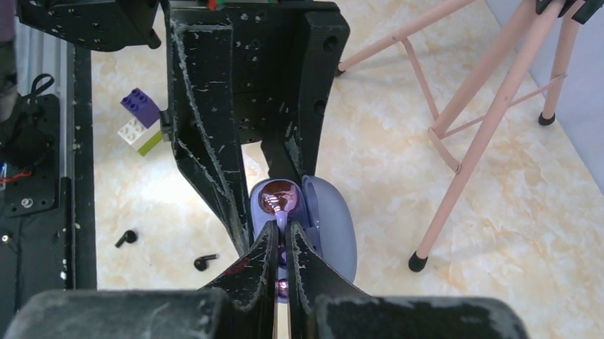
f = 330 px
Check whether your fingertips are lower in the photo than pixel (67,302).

no

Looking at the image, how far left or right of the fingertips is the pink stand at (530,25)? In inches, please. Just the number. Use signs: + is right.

+7.4

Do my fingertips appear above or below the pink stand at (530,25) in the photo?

below

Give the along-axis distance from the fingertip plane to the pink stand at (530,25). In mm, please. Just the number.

175

